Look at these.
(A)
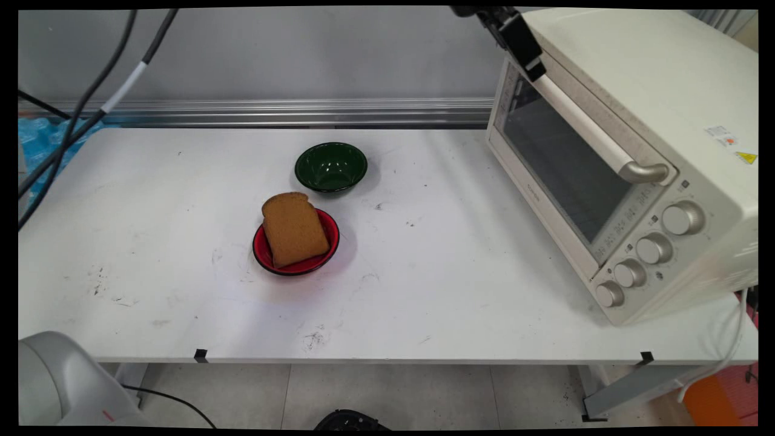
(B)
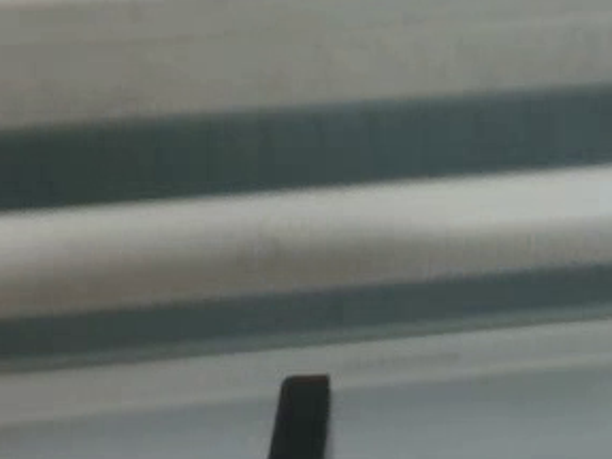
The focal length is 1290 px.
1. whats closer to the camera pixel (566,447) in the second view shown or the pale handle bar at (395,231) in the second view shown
the pale handle bar at (395,231) in the second view shown
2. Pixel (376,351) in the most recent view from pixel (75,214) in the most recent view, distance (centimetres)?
24.5 cm
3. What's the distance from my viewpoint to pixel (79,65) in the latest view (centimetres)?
29.4 cm
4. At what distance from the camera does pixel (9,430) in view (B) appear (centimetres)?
55.1 cm
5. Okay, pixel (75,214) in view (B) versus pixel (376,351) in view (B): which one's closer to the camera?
pixel (75,214) in view (B)
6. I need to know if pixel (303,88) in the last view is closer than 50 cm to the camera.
yes
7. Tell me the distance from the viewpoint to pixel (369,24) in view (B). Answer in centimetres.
29.0 cm
